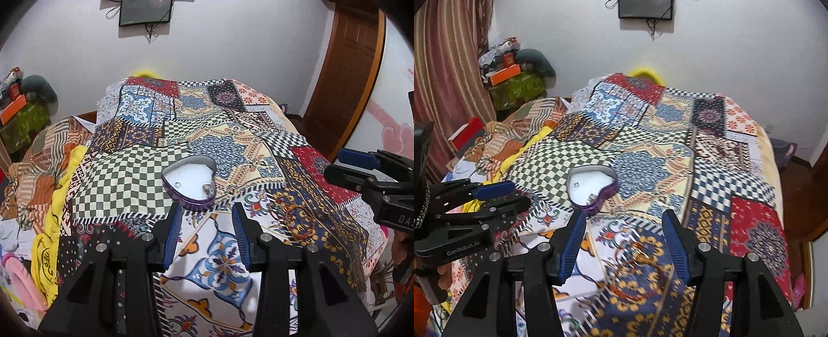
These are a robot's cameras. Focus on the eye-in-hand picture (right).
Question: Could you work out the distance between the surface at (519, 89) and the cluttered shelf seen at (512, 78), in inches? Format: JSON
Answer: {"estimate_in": 6}

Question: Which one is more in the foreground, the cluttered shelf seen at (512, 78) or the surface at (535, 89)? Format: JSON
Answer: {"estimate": "cluttered shelf seen at (512, 78)"}

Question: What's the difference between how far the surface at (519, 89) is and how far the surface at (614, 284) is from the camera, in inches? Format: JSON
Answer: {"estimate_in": 42}

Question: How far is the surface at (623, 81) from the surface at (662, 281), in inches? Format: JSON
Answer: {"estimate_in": 28}

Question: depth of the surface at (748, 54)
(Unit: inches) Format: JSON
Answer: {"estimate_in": 32}

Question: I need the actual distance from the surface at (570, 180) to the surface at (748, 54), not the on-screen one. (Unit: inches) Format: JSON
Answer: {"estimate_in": 58}

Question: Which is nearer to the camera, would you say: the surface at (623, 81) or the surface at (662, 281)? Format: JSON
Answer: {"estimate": "surface at (662, 281)"}

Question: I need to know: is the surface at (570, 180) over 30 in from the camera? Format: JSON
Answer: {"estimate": false}

